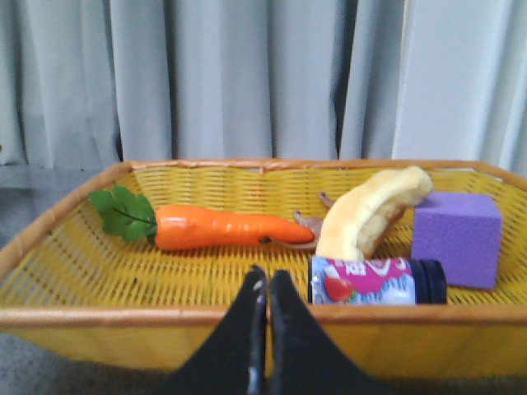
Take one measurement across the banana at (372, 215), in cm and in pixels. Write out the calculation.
True span ~ 4.7 cm
Opposite edges: (348, 192), (386, 228)
Span in the image = sqrt((386 - 348)**2 + (228 - 192)**2) = 52 px
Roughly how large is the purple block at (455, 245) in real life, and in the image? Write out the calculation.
True span ~ 7.8 cm
Opposite edges: (452, 284), (461, 192)
Span in the image = sqrt((461 - 452)**2 + (284 - 192)**2) = 92 px
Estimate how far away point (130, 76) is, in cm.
58.9
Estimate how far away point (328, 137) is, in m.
0.622
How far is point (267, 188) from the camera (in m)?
0.434
